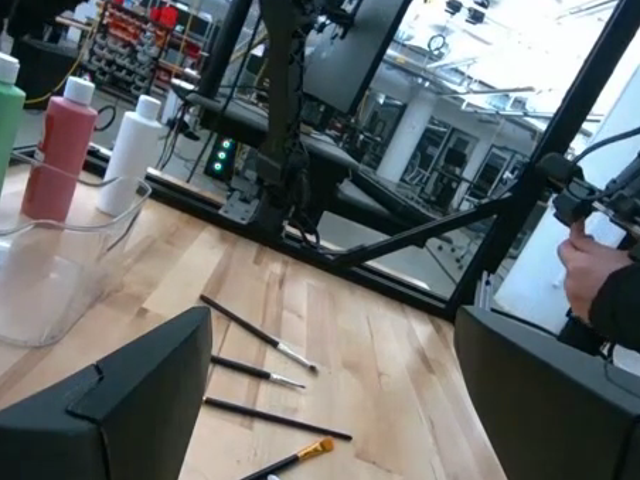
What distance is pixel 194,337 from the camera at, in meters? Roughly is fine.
0.09
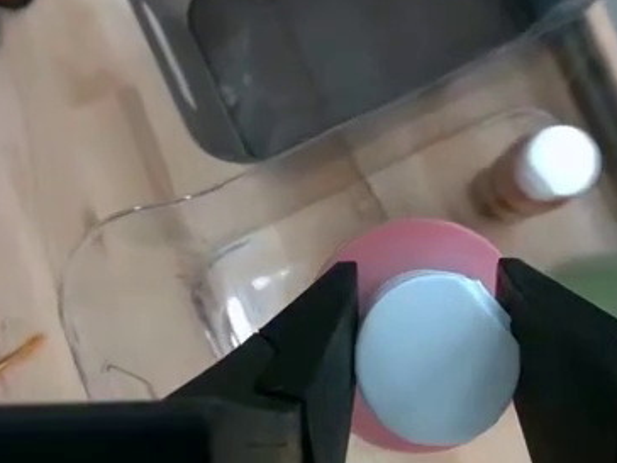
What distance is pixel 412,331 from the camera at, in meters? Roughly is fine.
0.10
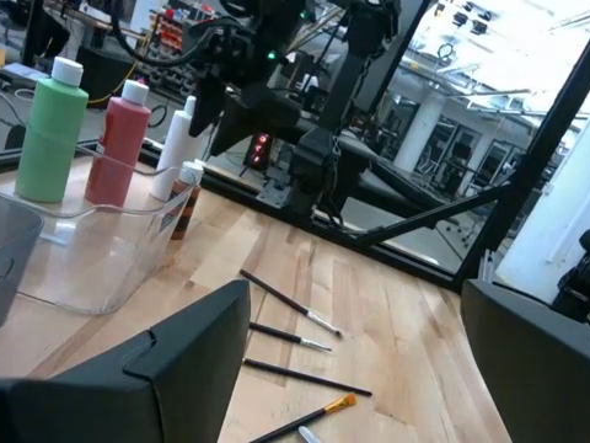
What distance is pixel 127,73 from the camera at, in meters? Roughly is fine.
3.62
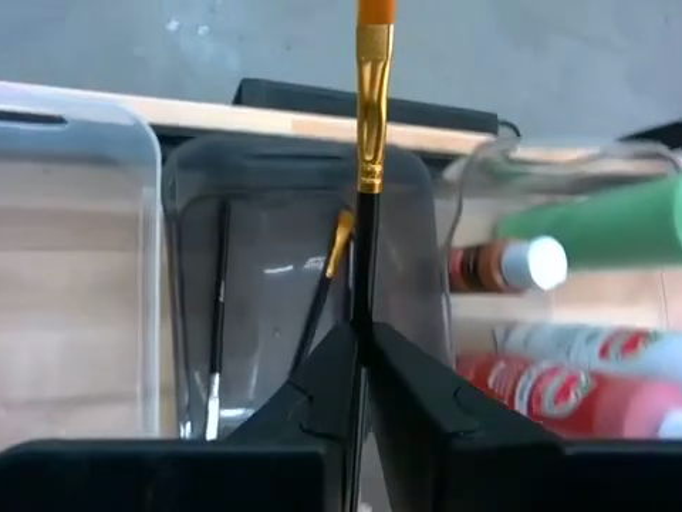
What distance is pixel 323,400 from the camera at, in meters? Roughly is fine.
0.07
